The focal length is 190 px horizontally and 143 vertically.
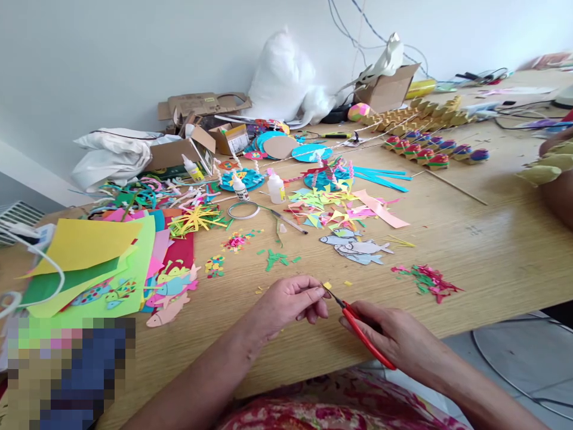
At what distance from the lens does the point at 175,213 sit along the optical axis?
19.65 inches

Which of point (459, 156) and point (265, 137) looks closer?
point (459, 156)

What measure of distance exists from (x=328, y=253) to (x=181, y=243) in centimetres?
33.7

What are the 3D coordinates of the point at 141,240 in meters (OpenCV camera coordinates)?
(-0.366, 0.085, 0.435)

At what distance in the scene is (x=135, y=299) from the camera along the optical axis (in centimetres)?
32.8

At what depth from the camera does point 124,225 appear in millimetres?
465

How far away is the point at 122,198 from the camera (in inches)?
19.55

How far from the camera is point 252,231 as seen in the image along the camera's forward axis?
0.441 meters

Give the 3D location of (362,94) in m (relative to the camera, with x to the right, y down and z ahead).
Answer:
(0.357, -0.755, 0.928)

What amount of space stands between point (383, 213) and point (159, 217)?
0.573m

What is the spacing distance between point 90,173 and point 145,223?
26.3 cm

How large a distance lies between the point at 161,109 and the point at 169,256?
898 millimetres

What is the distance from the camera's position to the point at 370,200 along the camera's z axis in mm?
492

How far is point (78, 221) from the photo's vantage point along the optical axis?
450 mm

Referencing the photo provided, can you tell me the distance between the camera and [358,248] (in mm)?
384

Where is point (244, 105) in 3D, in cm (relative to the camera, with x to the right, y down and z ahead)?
(-18.6, -63.3, 79.8)

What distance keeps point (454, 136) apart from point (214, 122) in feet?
3.175

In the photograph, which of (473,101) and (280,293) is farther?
(473,101)

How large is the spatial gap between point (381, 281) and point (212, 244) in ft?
1.142

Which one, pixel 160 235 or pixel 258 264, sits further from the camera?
pixel 160 235

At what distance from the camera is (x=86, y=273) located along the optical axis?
0.364m

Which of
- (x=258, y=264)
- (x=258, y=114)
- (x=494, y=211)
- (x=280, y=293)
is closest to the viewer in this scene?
(x=280, y=293)

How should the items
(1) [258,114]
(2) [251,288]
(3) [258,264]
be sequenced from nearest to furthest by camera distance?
(2) [251,288] < (3) [258,264] < (1) [258,114]
